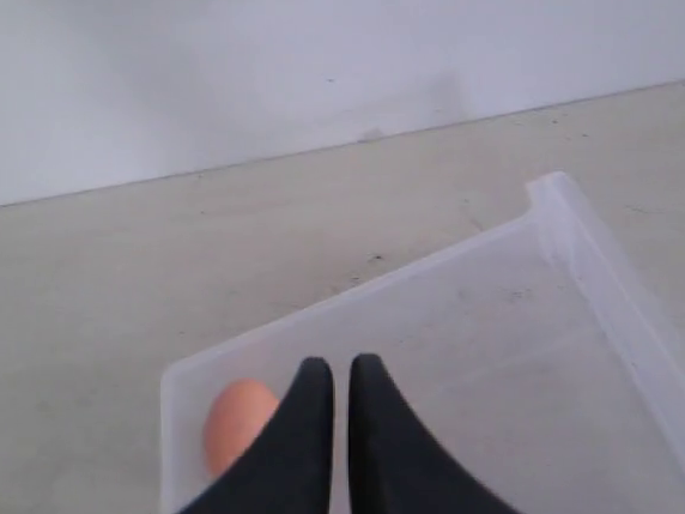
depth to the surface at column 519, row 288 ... 35.8 cm
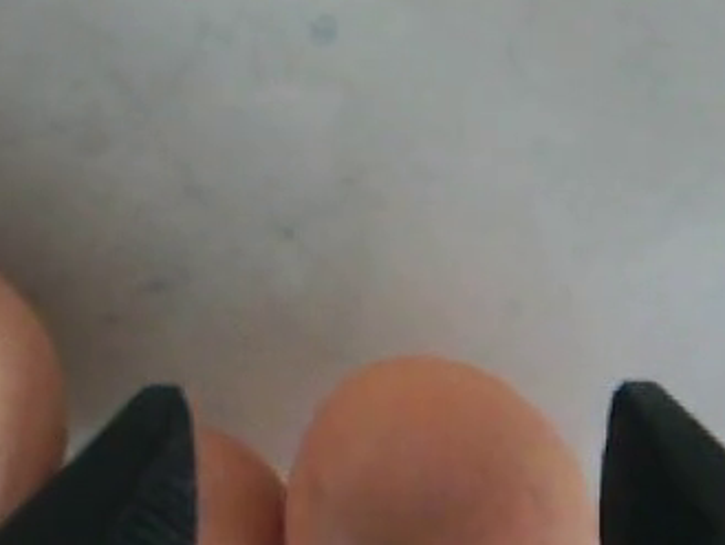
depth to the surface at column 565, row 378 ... 17.5 cm
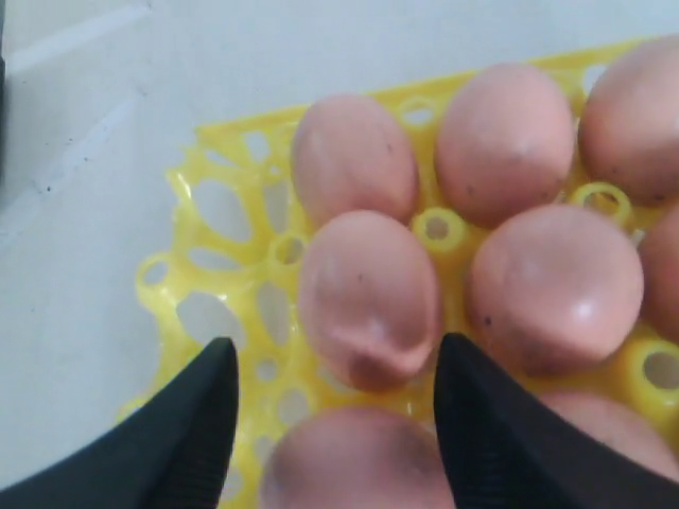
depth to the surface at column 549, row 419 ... 8.4 cm
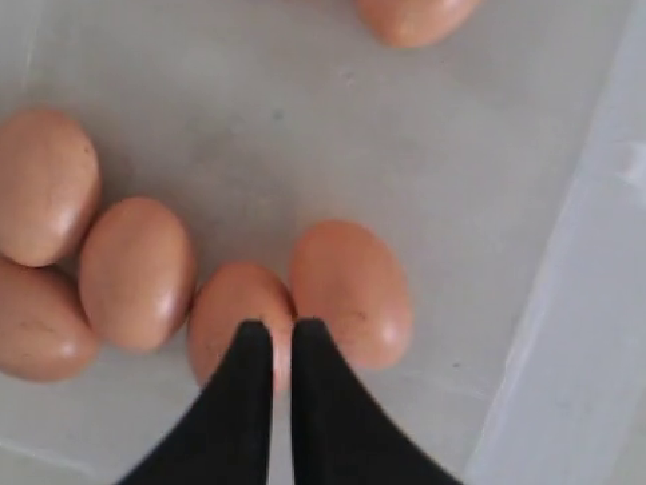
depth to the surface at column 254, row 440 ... 8.2 cm
